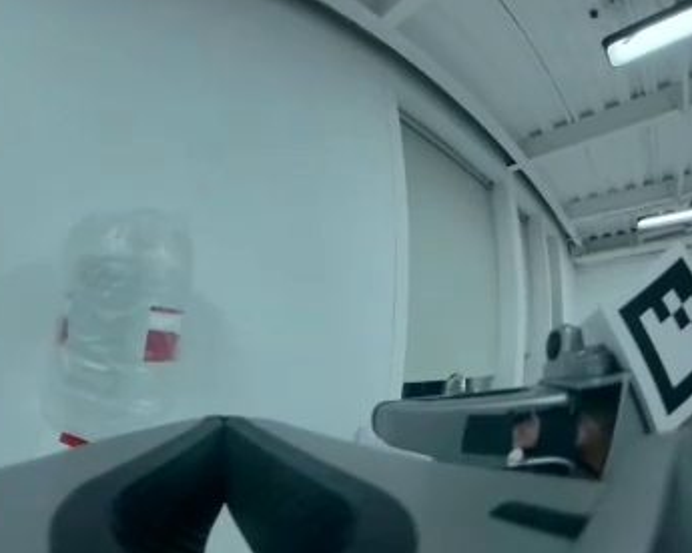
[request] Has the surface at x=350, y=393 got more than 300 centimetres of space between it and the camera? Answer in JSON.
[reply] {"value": false}
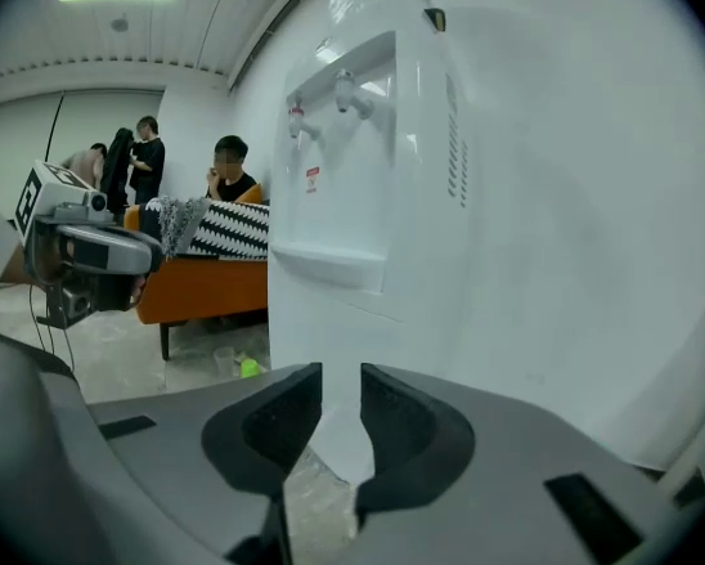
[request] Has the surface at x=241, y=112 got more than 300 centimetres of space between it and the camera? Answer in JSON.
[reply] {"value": false}
